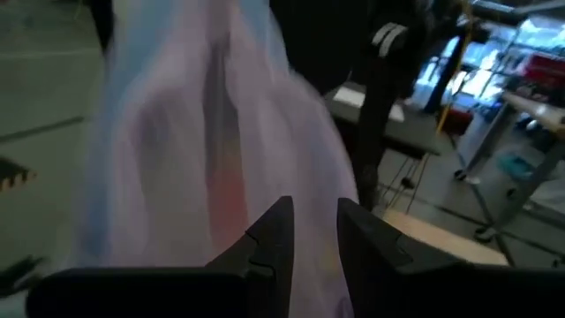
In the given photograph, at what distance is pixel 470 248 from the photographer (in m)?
0.740

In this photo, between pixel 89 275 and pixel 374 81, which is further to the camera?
pixel 374 81

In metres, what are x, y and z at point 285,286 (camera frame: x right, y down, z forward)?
(0.000, 0.035, 0.078)

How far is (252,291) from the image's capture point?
0.135 feet

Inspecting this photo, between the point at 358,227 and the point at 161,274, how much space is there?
0.055m

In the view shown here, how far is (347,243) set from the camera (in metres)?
0.087

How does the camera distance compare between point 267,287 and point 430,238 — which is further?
point 430,238

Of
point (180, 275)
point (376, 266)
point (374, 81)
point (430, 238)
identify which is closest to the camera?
point (180, 275)

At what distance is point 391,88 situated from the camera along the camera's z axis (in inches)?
18.37

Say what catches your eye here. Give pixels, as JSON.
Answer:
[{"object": "pink film", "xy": [222, 159]}]

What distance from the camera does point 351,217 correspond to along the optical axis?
0.083 meters

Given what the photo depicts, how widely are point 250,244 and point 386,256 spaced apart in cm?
3.1

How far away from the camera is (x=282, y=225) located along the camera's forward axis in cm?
8.1

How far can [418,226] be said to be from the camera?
76.9 cm

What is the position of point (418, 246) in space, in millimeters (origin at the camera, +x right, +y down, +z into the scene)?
(31, 20, 65)

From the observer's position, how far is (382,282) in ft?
0.207

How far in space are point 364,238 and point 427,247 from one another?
0.015 metres

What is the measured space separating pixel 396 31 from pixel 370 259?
45.9 cm
